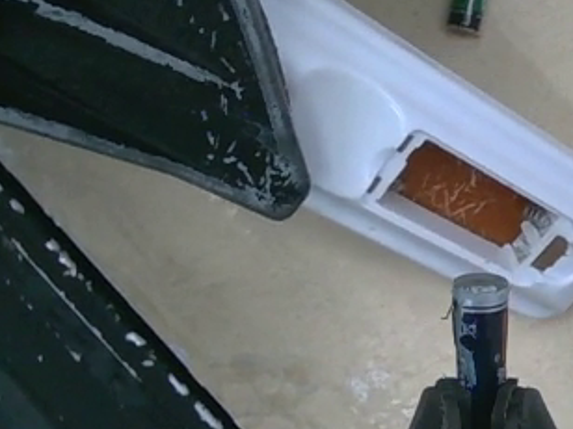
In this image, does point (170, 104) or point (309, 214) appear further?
point (309, 214)

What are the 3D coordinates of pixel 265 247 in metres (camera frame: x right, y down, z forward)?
(-0.005, 0.011, 0.270)

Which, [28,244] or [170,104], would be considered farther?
[28,244]

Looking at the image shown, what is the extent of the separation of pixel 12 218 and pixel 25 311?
0.100 feet

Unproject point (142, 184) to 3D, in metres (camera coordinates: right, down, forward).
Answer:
(-0.044, -0.009, 0.280)

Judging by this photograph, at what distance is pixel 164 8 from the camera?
0.547ft

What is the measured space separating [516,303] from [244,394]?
9.8cm

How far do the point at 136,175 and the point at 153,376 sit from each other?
66 mm

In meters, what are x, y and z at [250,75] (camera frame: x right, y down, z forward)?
(-0.006, -0.029, 0.174)

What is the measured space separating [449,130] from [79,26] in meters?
0.08

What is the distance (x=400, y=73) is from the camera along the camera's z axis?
191 millimetres

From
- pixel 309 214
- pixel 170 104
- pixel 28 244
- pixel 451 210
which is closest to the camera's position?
pixel 170 104

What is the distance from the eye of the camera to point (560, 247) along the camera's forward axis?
0.22 metres

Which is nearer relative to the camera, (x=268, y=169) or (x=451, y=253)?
(x=268, y=169)

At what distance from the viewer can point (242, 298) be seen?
0.27 meters

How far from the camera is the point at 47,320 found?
11.46 inches

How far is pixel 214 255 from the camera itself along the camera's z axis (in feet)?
0.90

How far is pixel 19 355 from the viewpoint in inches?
11.57

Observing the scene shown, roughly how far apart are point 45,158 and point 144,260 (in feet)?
0.15

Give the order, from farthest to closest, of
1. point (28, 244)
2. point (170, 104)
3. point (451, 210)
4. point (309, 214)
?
1. point (28, 244)
2. point (309, 214)
3. point (451, 210)
4. point (170, 104)

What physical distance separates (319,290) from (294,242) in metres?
0.02

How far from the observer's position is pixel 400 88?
19.1 centimetres

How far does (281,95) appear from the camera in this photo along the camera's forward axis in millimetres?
178
